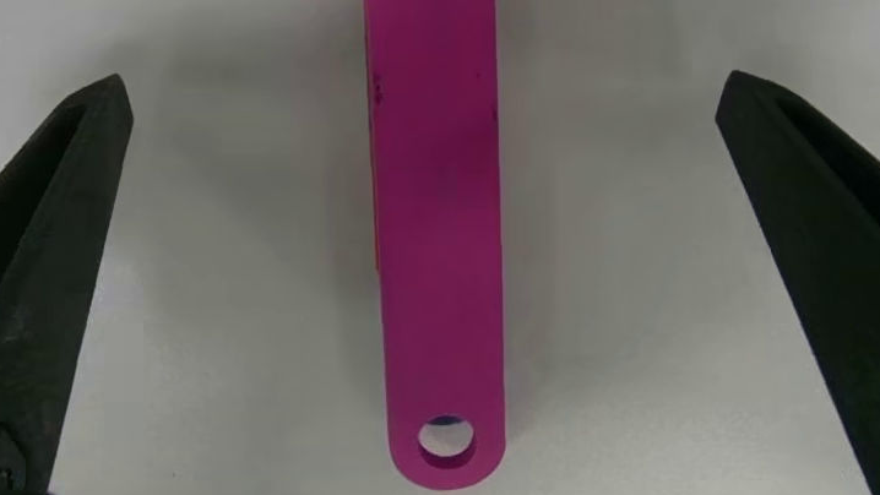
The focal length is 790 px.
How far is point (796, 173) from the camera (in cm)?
10.0
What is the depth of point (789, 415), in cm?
14.4
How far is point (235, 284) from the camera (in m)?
0.141
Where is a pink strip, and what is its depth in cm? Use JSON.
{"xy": [434, 101], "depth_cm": 11.4}
